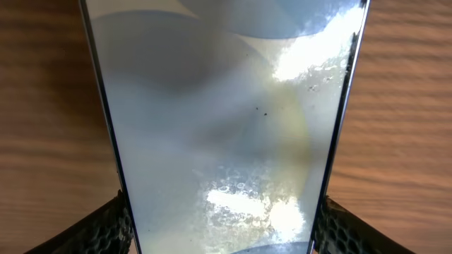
- gripper line-up move for the phone: right: 0.0 inches, then up: 2.3 inches
- depth at the phone: 2.6 inches
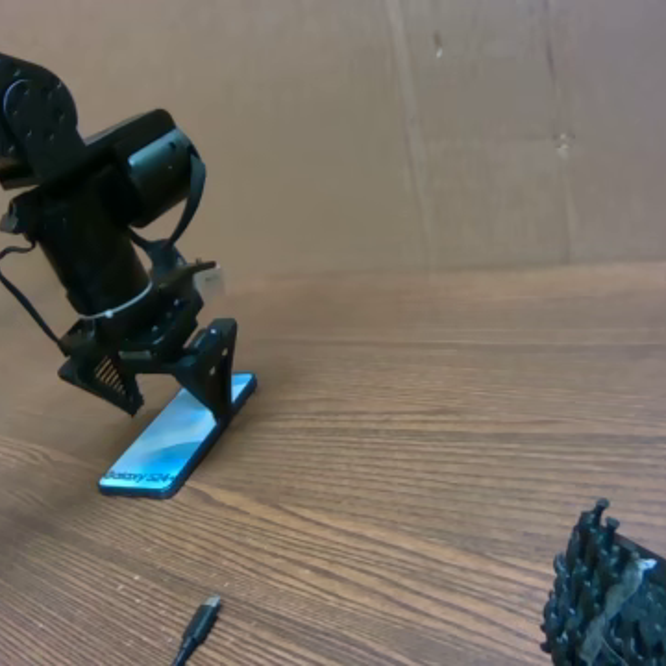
- depth at the phone: 18.0 inches
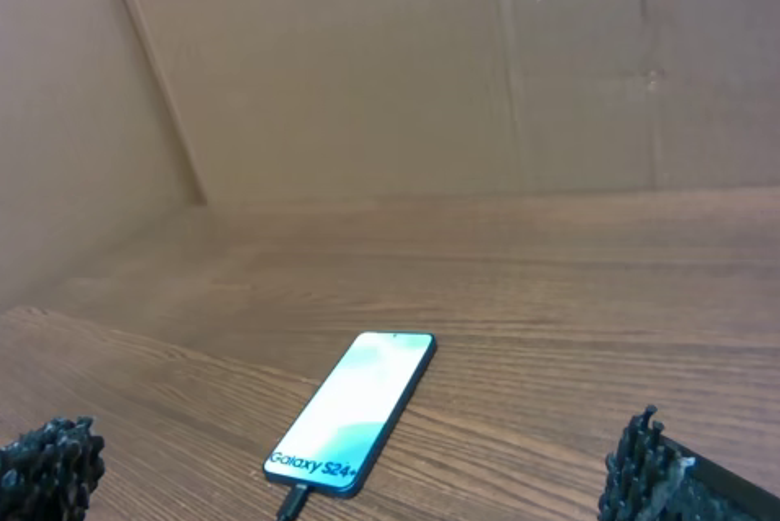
- depth at the phone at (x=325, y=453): 13.9 inches
